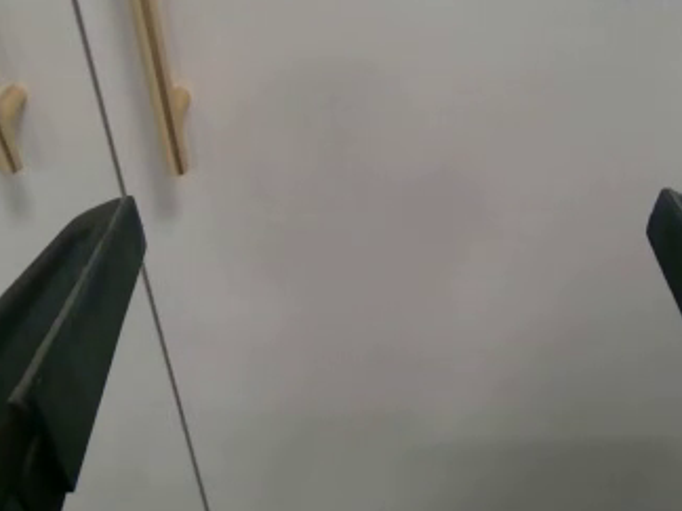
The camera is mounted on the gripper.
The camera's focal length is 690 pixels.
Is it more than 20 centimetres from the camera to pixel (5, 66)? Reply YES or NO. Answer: YES.
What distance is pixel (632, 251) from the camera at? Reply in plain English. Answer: Maybe 37.2 centimetres.
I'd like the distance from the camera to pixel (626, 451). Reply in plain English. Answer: Roughly 49.2 centimetres from the viewpoint.
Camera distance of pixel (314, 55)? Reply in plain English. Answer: 30.3 centimetres or so.
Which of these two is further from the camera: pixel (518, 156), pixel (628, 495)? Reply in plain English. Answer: Pixel (628, 495) is further.
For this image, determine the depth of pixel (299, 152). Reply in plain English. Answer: Somewhere near 33.7 centimetres.
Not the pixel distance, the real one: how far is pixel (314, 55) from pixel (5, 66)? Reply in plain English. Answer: It comes to 14.2 centimetres.
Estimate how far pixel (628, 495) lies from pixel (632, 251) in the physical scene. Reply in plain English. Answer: ~25.8 centimetres
